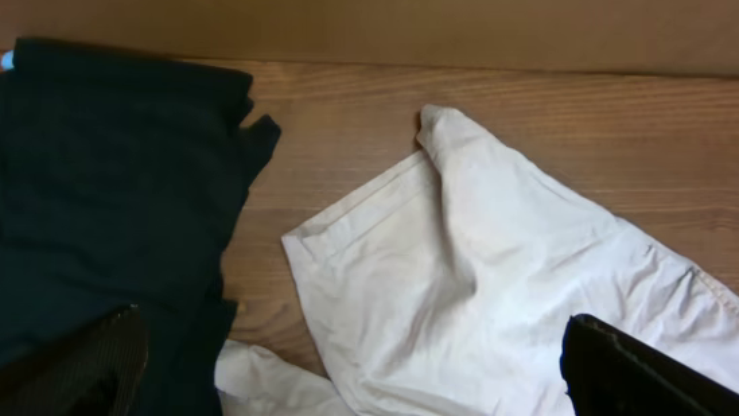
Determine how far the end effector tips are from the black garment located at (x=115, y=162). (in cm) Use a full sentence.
From the fingertips, the distance to the black garment located at (x=115, y=162) comes to 39.2cm.
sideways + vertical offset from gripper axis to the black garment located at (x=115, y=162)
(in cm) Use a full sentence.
Aligning the claw with the black garment located at (x=115, y=162) in the gripper's own frame takes 22.9cm left and 9.8cm down.
